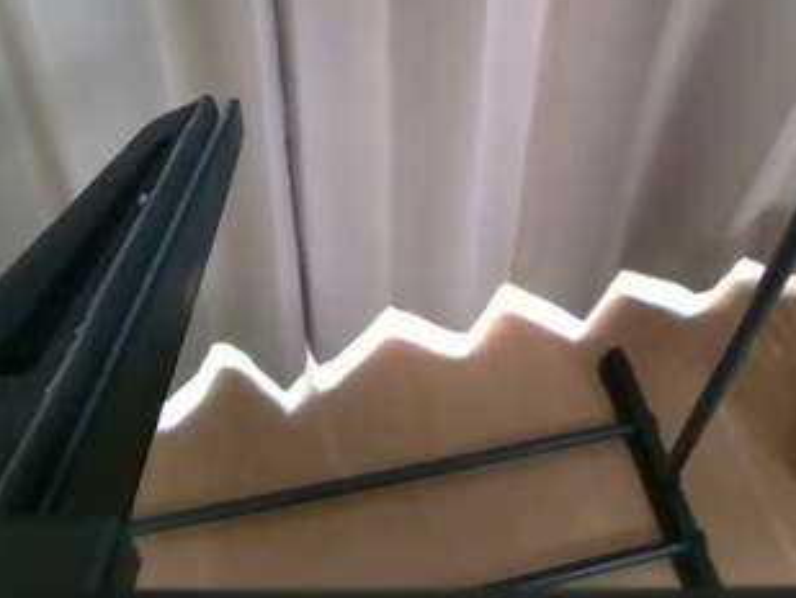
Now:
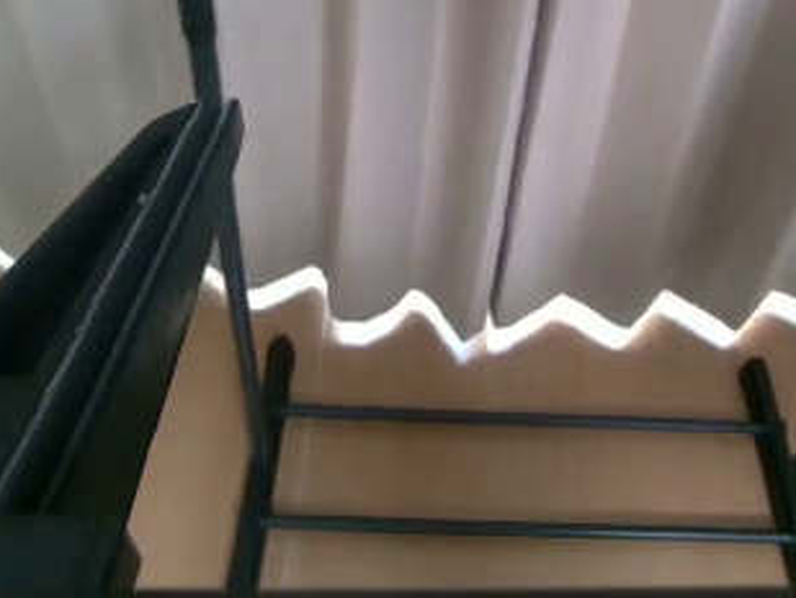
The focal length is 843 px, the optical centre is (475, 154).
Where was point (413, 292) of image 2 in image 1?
[217, 346]
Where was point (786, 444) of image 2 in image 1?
[660, 441]
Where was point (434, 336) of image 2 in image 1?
[251, 392]
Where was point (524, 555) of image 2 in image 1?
out of view
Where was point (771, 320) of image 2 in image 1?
[624, 303]
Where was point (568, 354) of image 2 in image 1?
[408, 375]
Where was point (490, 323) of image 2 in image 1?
[312, 360]
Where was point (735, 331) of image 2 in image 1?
[585, 319]
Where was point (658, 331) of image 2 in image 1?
[503, 330]
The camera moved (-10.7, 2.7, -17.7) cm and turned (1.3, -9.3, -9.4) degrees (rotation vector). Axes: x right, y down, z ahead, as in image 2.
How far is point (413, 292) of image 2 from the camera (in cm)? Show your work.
Same point in image 1: (217, 346)
Lens distortion: small
With the camera's turn undone = (217, 346) rotated by (-1.3, 9.3, 9.4) degrees = (331, 326)
Disparity in x = 331 − 413 = -82 px
Pixels from centre = 331 − 475 = -144 px
Depth = (focal length × move right − pixels from centre × move ahead) / disparity = (843 × (-10.7) − (-144) × (-17.7)) / (-82) = (-9020.1 − 2548.8) / (-82) = -11568.9 / (-82) = 141.1 cm
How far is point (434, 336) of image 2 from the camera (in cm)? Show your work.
Same point in image 1: (251, 392)
Lens distortion: small
With the camera's turn undone = (251, 392) rotated by (-1.3, 9.3, 9.4) degrees = (355, 377)
Disparity in x = 355 − 434 = -79 px
Pixels from centre = 355 − 475 = -120 px
Depth = (focal length × move right − pixels from centre × move ahead) / disparity = (843 × (-10.7) − (-120) × (-17.7)) / (-79) = (-9020.1 − 2124) / (-79) = -11144.1 / (-79) = 141.1 cm
